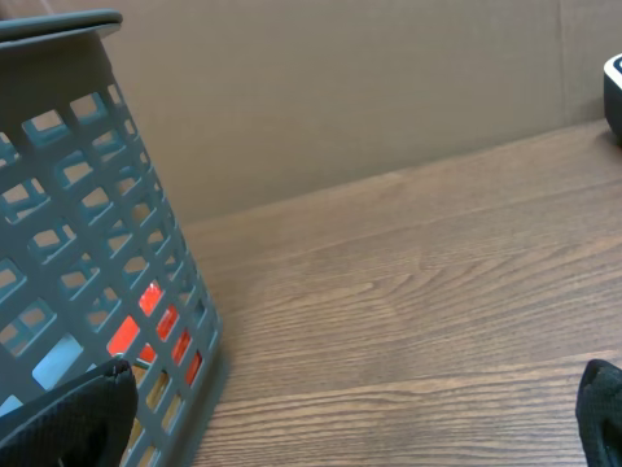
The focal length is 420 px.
Seen from the camera, the spot at (237, 427) lies at a depth of 31.7cm.
Between the spot at (367, 149) and the spot at (450, 31), the lens is nearest to the spot at (450, 31).
Along the camera's viewing axis, the spot at (417, 428) is 26.0cm out.
The distance from the spot at (237, 427) to the spot at (34, 344) is 16.8cm.
The camera is separated from the spot at (605, 86) by 43.3cm.
